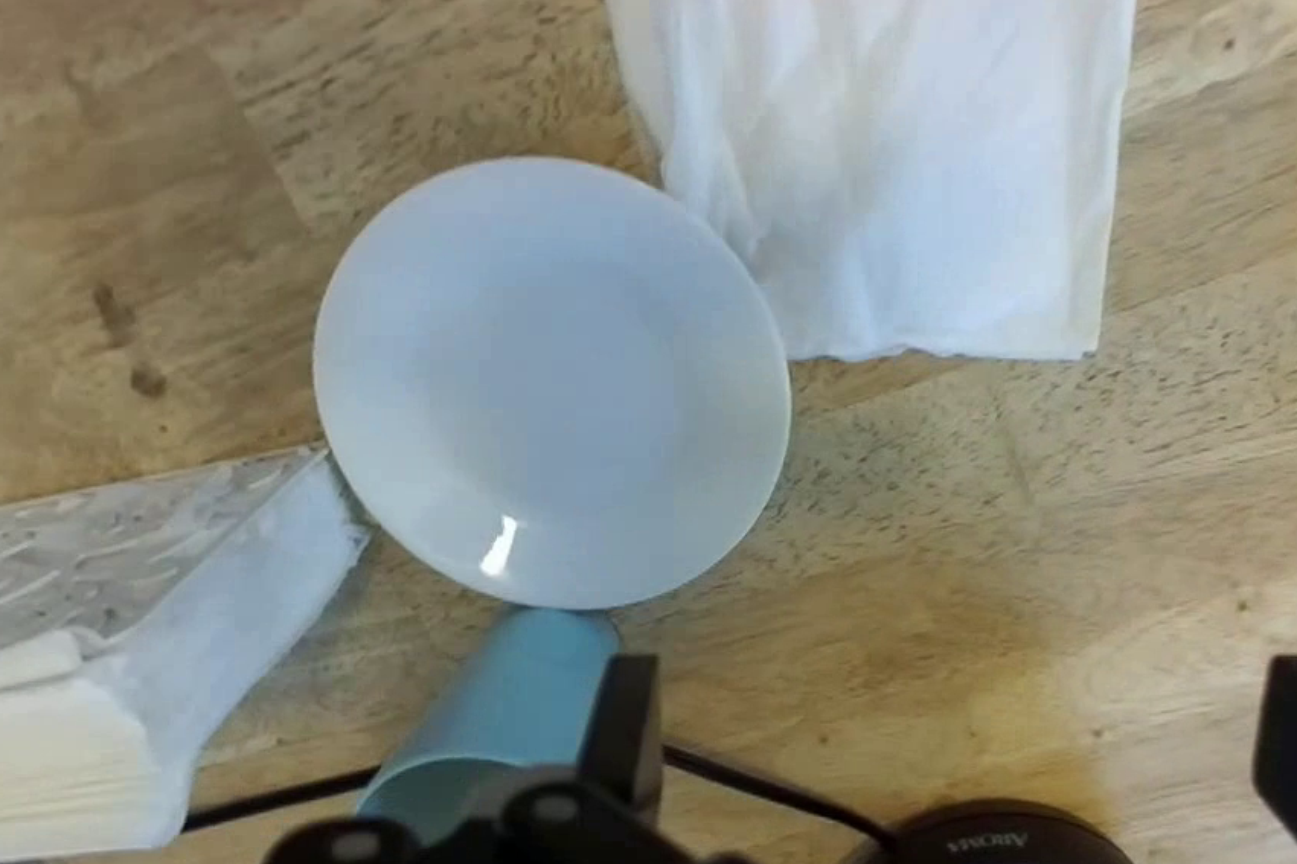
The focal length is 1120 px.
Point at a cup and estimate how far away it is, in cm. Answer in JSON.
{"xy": [508, 703], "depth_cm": 35.9}
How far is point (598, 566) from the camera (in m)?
0.430
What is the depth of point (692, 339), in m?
0.390
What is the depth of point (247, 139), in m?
0.370
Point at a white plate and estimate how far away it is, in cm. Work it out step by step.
Location: (554, 383)
Opposite edges: (369, 224), (735, 544)
Size in pixels = √((735 − 369)² + (544 − 224)²) = 486 px
Physical size ≈ 16.7 cm
Distance from the camera = focal length × physical size ÷ size in pixels = 1120 × 16.7 ÷ 486 = 38.5 cm
